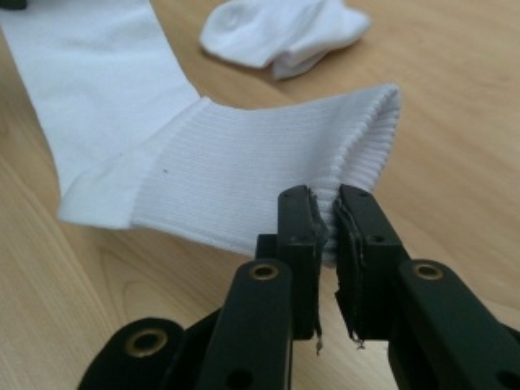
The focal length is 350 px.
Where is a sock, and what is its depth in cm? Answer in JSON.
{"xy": [260, 33], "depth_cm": 30.4}
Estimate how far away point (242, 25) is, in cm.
31.0
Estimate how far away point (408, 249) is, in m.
0.198
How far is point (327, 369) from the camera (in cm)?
16.9
